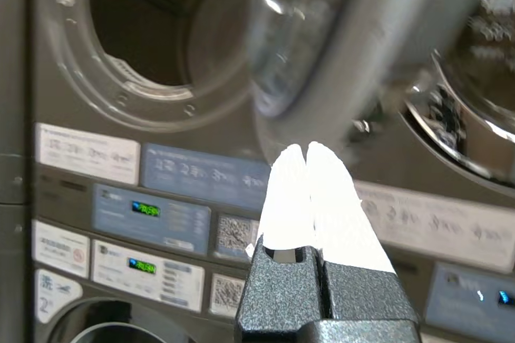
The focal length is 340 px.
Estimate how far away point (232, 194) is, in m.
0.685
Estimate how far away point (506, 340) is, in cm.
54.7
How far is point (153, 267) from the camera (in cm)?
75.3
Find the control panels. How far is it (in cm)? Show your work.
Pixel: (149, 215)
Edges: (145, 243), (155, 196)
Span in the image = √((155 - 145)² + (243 - 196)²) = 48 px
True span ≈ 10.9 cm
Distance from the camera = focal length × true span / span in the image = 340 × 10.9 / 48 = 77.2 cm
